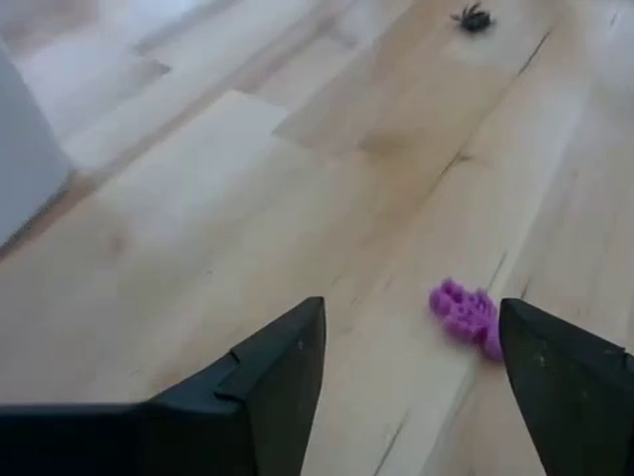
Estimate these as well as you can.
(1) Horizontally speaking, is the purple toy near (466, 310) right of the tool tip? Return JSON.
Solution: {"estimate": true}
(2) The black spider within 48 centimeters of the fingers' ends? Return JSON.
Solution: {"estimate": true}
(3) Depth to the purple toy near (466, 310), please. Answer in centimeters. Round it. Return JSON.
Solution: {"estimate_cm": 15}
